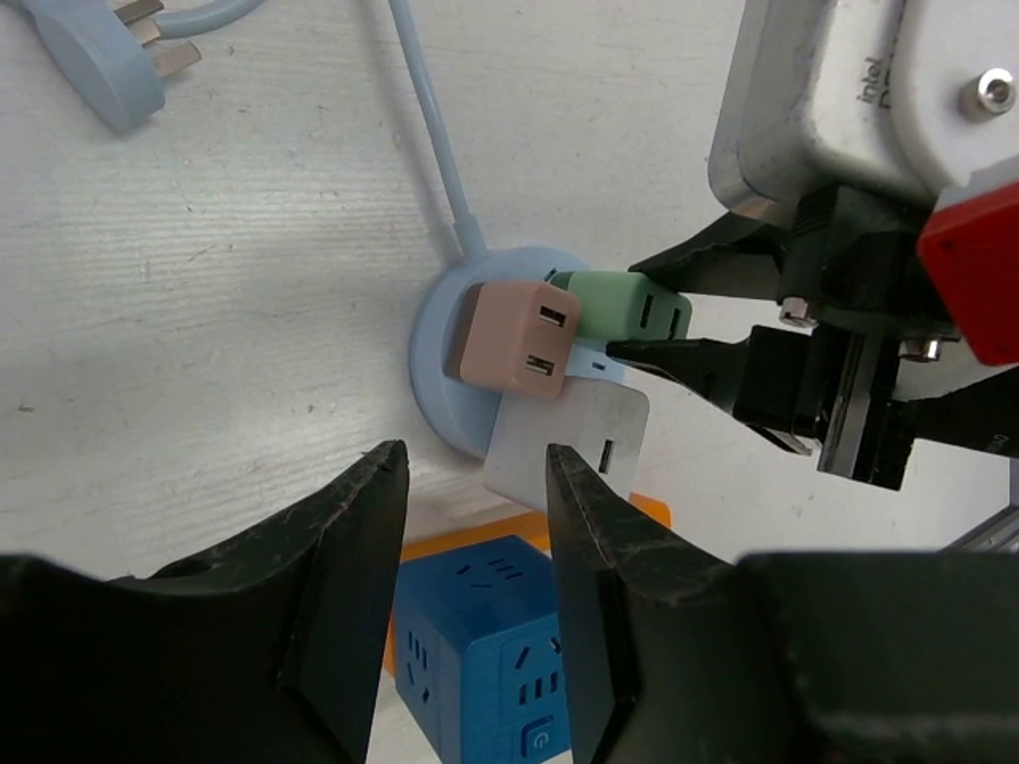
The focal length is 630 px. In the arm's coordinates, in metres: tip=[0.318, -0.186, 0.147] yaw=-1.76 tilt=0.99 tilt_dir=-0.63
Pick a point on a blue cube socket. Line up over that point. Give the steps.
Blue cube socket: at (480, 653)
Spot straight below the gripper: (315, 420)
Error right in the image: about 0.024 m
Error up in the image: about -0.069 m
Image right, in the arm's axes = (cos(yaw), sin(yaw)) = (cos(-1.76), sin(-1.76)) = (-0.188, -0.982)
Image up, in the arm's axes = (-sin(yaw), cos(yaw)) = (0.982, -0.188)
Move = error right * image right + error up * image up = 0.024 * (-0.188, -0.982) + (-0.069) * (0.982, -0.188) = (-0.072, -0.011) m
New position = tip + move = (0.318, -0.186) + (-0.072, -0.011) = (0.246, -0.197) m
Distance to move = sqrt((-0.072)^2 + (-0.011)^2) = 0.073 m
Lined up before moving (within 0.02 m)? 0.073 >= 0.02, so no
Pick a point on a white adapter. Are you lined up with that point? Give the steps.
White adapter: at (599, 414)
Spot straight below the gripper: (315, 420)
Error right in the image: about 0.077 m
Error up in the image: about 0.004 m
Image right, in the arm's axes = (cos(yaw), sin(yaw)) = (cos(-1.76), sin(-1.76)) = (-0.188, -0.982)
Image up, in the arm's axes = (-sin(yaw), cos(yaw)) = (0.982, -0.188)
Move = error right * image right + error up * image up = 0.077 * (-0.188, -0.982) + 0.004 * (0.982, -0.188) = (-0.011, -0.076) m
New position = tip + move = (0.318, -0.186) + (-0.011, -0.076) = (0.307, -0.262) m
Distance to move = sqrt((-0.011)^2 + (-0.076)^2) = 0.077 m
Lined up (within 0.02 m)? 0.077 >= 0.02, so no
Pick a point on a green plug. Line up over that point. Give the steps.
Green plug: at (624, 306)
Spot straight below the gripper: (315, 420)
Error right in the image: about 0.085 m
Error up in the image: about 0.044 m
Image right, in the arm's axes = (cos(yaw), sin(yaw)) = (cos(-1.76), sin(-1.76)) = (-0.188, -0.982)
Image up, in the arm's axes = (-sin(yaw), cos(yaw)) = (0.982, -0.188)
Move = error right * image right + error up * image up = 0.085 * (-0.188, -0.982) + 0.044 * (0.982, -0.188) = (0.027, -0.092) m
New position = tip + move = (0.318, -0.186) + (0.027, -0.092) = (0.345, -0.278) m
Distance to move = sqrt(0.027^2 + (-0.092)^2) = 0.096 m
Lined up before moving (within 0.02 m)? 0.096 >= 0.02, so no
